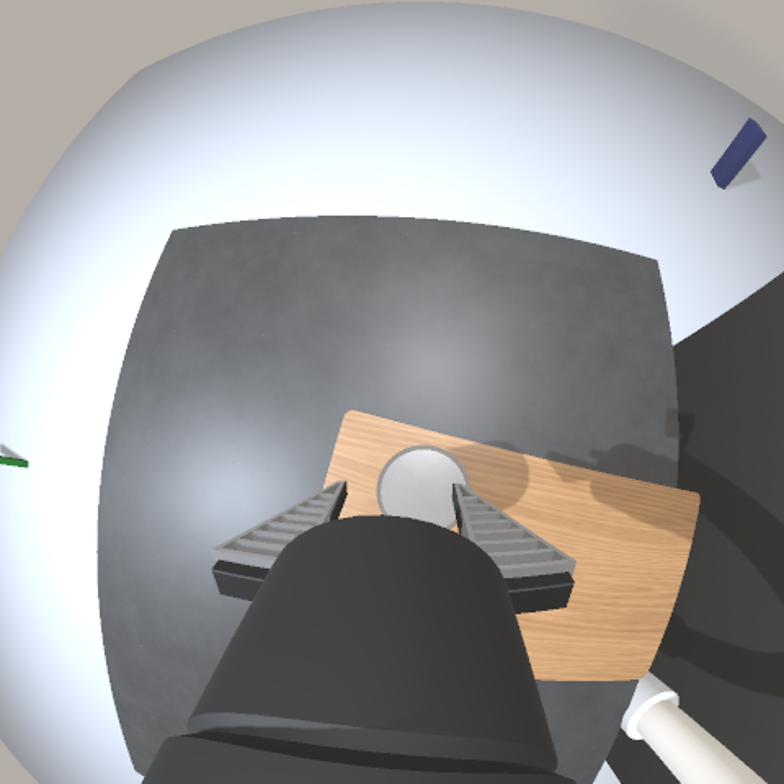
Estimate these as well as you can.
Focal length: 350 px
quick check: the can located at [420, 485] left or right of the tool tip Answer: Right.
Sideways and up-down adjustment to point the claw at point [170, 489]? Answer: Left 12.5 inches / down 5.1 inches.
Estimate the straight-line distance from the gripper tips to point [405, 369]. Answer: 10.3 inches.
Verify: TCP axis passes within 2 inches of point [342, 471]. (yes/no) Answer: No.
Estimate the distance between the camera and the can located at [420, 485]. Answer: 10.4 inches.
